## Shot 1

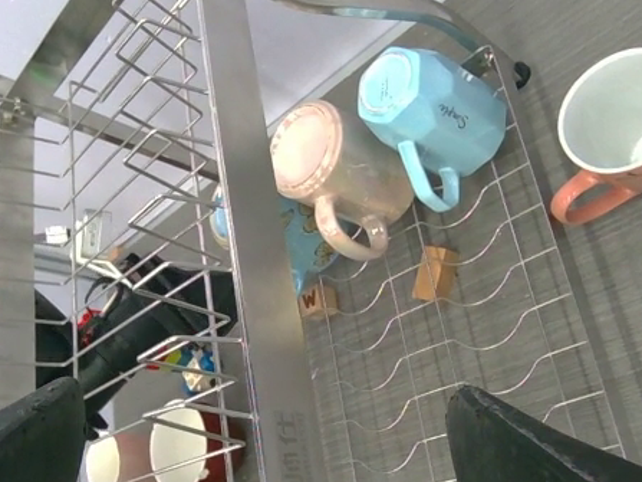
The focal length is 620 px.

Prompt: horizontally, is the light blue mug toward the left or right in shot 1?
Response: right

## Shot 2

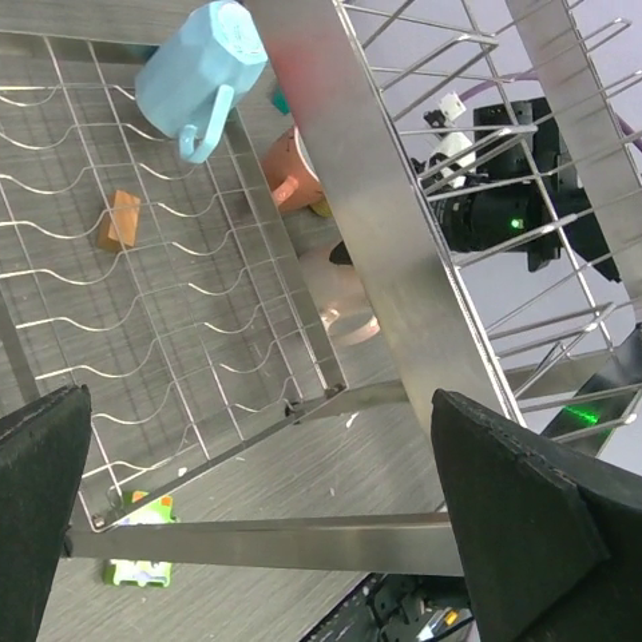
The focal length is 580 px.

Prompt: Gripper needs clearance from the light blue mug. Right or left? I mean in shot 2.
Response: right

